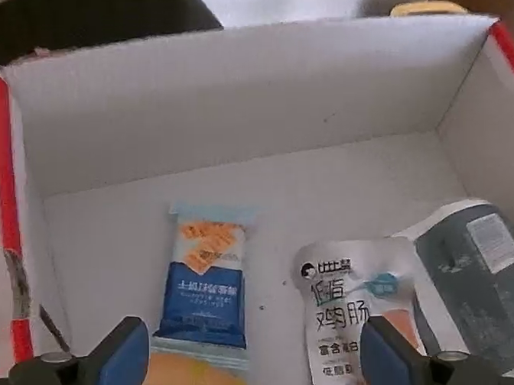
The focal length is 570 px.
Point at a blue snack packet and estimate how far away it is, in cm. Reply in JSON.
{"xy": [203, 296], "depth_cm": 28.8}
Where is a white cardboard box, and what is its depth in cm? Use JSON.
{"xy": [343, 130], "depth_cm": 36.3}
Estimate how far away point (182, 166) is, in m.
0.342
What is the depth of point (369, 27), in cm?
28.8
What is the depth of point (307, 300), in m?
0.313
